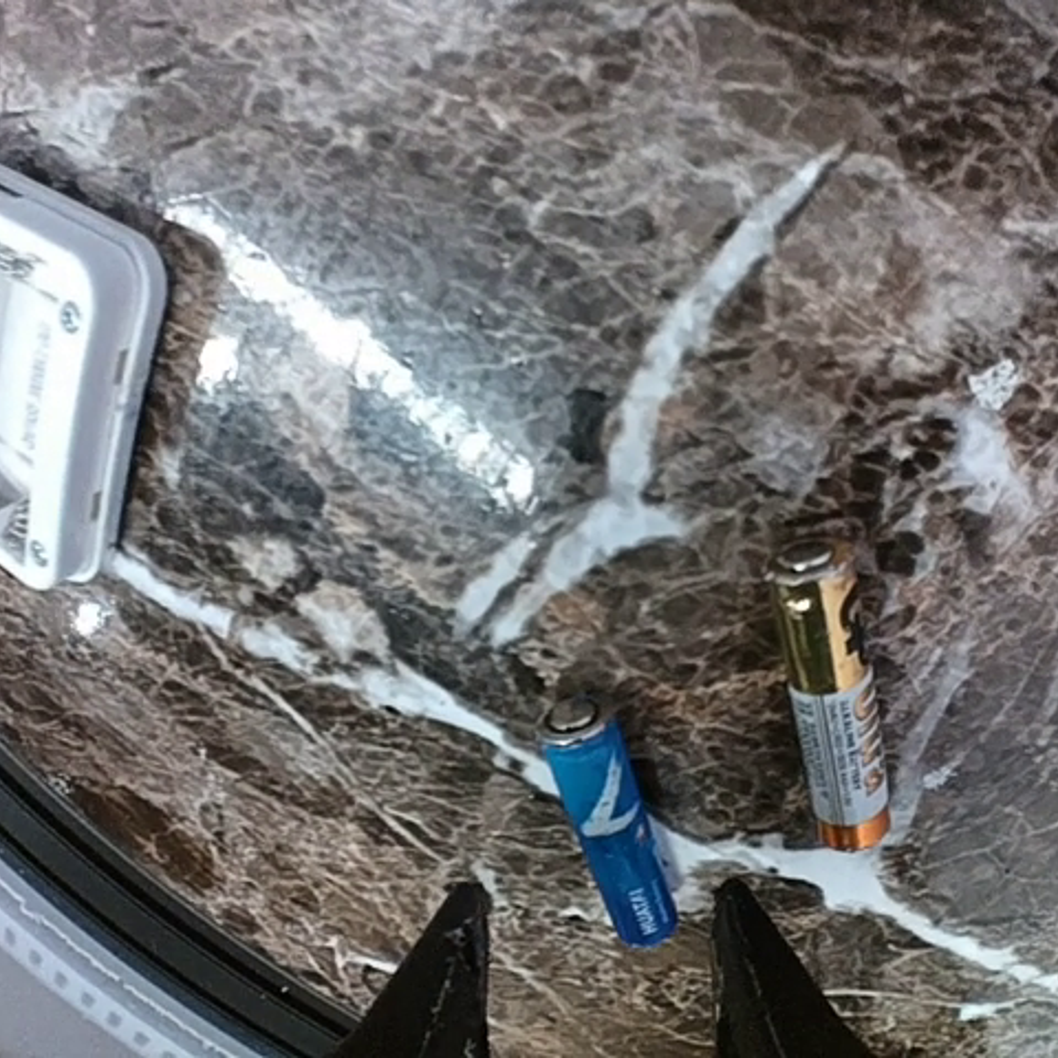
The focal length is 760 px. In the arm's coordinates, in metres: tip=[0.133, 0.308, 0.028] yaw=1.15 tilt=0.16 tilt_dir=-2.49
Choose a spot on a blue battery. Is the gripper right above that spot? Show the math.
Blue battery: at (613, 821)
Spot straight below the gripper: (606, 876)
Offset right in the image ≈ 0.001 m
Offset up in the image ≈ 0.012 m
Image right, in the arm's axes = (cos(yaw), sin(yaw)) = (cos(1.15), sin(1.15)) = (0.408, 0.913)
Image up, in the arm's axes = (-sin(yaw), cos(yaw)) = (-0.913, 0.408)
Move = offset right × image right + offset up × image up = 0.001 × (0.408, 0.913) + 0.012 × (-0.913, 0.408) = (-0.011, 0.006) m
Target = tip + move = (0.133, 0.308) + (-0.011, 0.006) = (0.122, 0.314) m
Length of the move = √((-0.011)² + 0.006²) = 0.013 m
Lined up (within 0.02 m)? 0.013 < 0.02, so yes
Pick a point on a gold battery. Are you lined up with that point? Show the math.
Gold battery: at (832, 695)
Spot straight below the gripper: (606, 876)
Offset right in the image ≈ 0.027 m
Offset up in the image ≈ 0.035 m
Image right, in the arm's axes = (cos(yaw), sin(yaw)) = (cos(1.15), sin(1.15)) = (0.408, 0.913)
Image up, in the arm's axes = (-sin(yaw), cos(yaw)) = (-0.913, 0.408)
Move = offset right × image right + offset up × image up = 0.027 × (0.408, 0.913) + 0.035 × (-0.913, 0.408) = (-0.021, 0.039) m
Target = tip + move = (0.133, 0.308) + (-0.021, 0.039) = (0.112, 0.347) m
Length of the move = √((-0.021)² + 0.039²) = 0.044 m
Lined up (within 0.02 m)? 0.044 ≥ 0.02, so no
